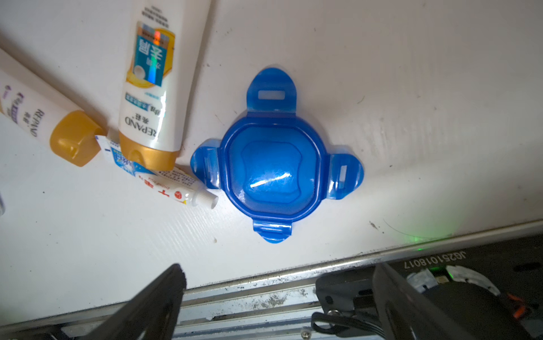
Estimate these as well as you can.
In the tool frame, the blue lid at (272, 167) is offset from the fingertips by 0.4cm to the left, 2.3cm up and 6.7cm forward.
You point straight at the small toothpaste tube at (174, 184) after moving 8.3cm to the left and 0.8cm up.
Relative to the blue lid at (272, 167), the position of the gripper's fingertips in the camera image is lower.
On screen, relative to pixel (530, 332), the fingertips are higher.
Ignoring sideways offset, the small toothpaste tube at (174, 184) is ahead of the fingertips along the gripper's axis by 6.6cm.
